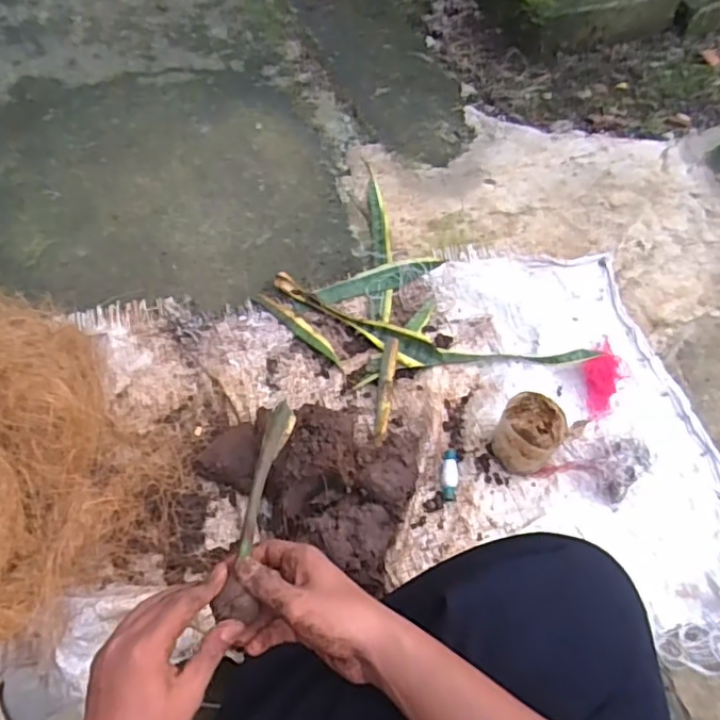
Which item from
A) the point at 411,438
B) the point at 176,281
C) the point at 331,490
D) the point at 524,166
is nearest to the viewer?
the point at 331,490

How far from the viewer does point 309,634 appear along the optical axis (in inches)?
17.00

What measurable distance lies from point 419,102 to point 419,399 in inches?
22.16

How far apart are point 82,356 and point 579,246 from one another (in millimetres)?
676

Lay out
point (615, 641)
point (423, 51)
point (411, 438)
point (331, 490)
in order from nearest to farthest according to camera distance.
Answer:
point (615, 641) < point (331, 490) < point (411, 438) < point (423, 51)

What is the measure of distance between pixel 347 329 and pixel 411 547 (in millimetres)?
290

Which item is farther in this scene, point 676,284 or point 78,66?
point 78,66

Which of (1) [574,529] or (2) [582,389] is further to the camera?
(2) [582,389]

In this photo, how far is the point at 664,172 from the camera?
0.933 m

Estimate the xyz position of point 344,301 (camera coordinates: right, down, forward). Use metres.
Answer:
(-0.021, -0.079, 0.831)

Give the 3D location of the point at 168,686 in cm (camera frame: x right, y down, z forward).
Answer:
(-12.9, 22.1, 41.4)

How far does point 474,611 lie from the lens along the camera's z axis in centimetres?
44.9

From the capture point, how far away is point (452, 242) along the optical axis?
0.879 metres

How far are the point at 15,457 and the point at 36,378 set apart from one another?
0.079m

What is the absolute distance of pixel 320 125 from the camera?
99.7 centimetres

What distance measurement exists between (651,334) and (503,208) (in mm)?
278

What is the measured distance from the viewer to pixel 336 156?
38.08 inches

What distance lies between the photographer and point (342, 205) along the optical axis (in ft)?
2.998

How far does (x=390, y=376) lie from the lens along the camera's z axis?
0.765m

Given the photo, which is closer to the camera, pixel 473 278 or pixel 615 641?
pixel 615 641

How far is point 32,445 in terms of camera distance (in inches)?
23.91

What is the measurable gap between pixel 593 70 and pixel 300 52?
1.728ft

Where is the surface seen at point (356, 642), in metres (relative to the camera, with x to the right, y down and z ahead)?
(-0.003, 0.196, 0.424)
